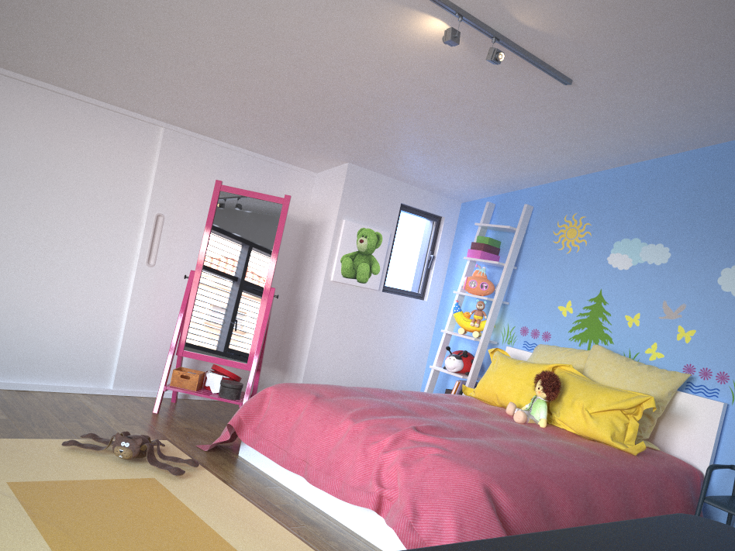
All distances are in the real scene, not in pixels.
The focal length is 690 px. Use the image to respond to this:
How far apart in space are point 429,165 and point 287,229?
112 cm

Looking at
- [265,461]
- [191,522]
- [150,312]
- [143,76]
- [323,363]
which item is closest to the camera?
[191,522]

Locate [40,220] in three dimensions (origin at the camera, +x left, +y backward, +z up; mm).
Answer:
(1889, -4007, 316)

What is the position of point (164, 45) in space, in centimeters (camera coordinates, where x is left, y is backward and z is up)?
(99, -342, 112)

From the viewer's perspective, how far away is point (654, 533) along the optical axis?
3.49 feet

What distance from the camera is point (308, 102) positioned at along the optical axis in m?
3.95

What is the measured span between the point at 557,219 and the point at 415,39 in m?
2.17

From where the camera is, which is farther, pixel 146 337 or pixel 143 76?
pixel 146 337

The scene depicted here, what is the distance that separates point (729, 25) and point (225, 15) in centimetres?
216

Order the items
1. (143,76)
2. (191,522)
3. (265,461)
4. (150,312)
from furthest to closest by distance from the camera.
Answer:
(150,312)
(143,76)
(265,461)
(191,522)

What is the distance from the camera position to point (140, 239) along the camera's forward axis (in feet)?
14.4

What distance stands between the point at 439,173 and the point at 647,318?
174 cm

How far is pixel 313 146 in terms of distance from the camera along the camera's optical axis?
4607 mm

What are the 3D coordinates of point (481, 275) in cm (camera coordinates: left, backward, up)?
(-85, -510, 0)

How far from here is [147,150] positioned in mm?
4356

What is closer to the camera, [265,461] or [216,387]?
[265,461]

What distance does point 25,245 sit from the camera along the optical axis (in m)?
3.97

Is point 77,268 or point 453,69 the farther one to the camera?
point 77,268

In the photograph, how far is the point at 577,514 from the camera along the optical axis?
2.83m

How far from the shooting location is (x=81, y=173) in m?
4.12

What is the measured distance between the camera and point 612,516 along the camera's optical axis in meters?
3.02

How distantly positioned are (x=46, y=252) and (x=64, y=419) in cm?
104

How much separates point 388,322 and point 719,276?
7.63 ft
